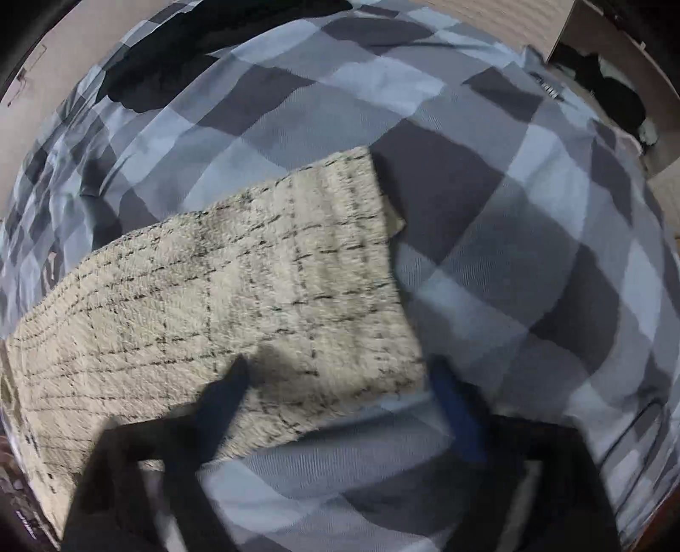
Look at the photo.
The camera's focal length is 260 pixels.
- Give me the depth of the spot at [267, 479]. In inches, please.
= 5
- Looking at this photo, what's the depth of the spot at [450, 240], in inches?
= 5
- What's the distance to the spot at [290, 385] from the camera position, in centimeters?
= 12
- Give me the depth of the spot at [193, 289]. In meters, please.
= 0.14
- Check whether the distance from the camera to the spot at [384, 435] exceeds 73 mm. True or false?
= true
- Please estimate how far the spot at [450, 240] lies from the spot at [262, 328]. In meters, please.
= 0.11
